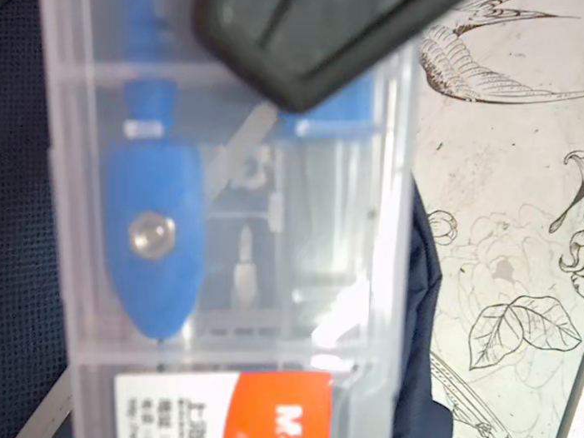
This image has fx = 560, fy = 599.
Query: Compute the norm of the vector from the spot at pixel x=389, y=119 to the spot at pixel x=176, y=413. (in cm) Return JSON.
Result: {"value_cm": 4.2}
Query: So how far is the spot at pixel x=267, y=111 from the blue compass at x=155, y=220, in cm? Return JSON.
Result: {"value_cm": 1.7}
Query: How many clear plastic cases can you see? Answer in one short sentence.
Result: I can see one clear plastic case.
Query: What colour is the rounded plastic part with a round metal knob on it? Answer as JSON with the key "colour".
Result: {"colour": "blue"}
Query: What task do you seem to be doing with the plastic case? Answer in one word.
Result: Grasping
